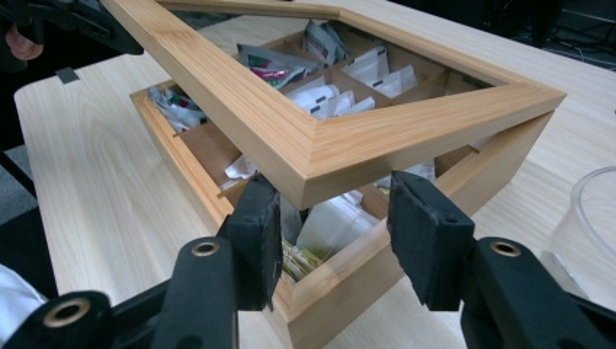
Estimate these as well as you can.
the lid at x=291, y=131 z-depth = 9.3 centimetres
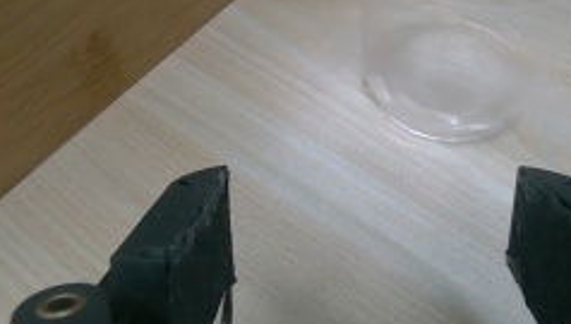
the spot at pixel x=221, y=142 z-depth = 14.6 centimetres
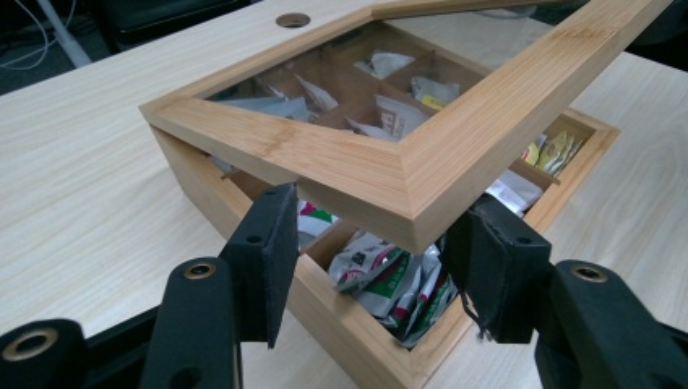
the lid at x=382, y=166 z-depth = 9.3 centimetres
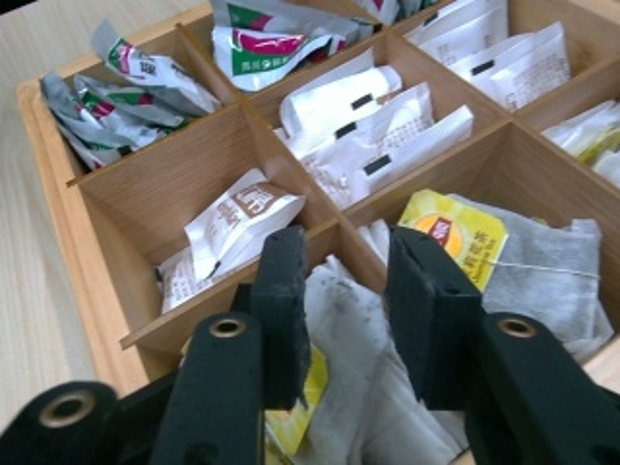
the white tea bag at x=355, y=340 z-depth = 10.5 centimetres
